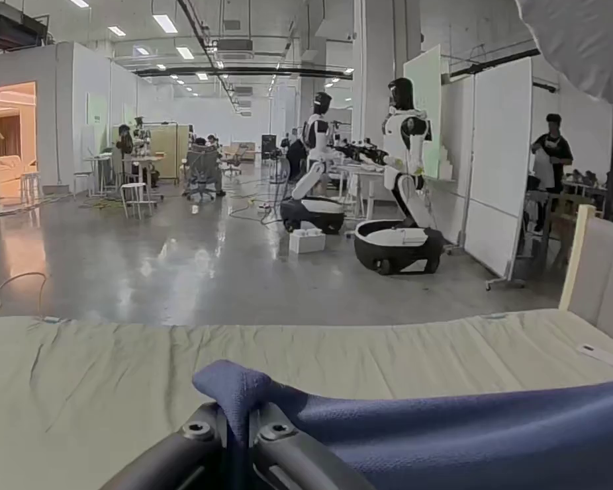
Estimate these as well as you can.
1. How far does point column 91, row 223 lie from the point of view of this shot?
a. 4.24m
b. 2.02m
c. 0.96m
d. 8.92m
a
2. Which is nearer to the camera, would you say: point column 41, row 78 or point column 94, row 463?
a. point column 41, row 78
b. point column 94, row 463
b
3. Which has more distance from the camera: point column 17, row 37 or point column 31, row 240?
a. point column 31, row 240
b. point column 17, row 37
b
